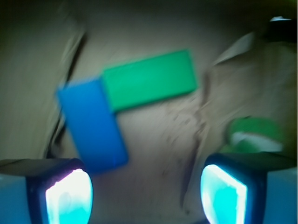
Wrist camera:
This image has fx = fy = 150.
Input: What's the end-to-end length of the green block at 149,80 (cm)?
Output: 6.0 cm
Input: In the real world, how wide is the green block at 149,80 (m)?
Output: 0.028 m
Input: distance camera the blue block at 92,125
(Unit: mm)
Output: 95 mm
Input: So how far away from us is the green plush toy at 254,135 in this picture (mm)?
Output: 87 mm
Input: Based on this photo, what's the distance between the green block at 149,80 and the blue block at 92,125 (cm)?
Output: 4.5 cm
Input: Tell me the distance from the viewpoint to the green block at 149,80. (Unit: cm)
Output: 9.8 cm
